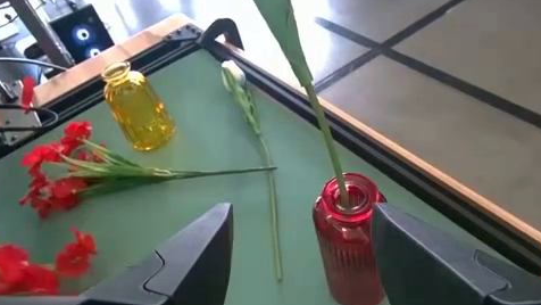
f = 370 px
Input: So is the spot at x=25, y=1 further from the camera than 0.8 meters, would you say? Reply YES or NO.
Output: YES
Input: Taking 2 meters as the threshold, is the spot at x=114, y=5 beyond it from the camera? Reply YES or NO.
Output: YES
Input: The spot at x=71, y=260 or the spot at x=504, y=165: which one is nearer the camera?
Output: the spot at x=71, y=260
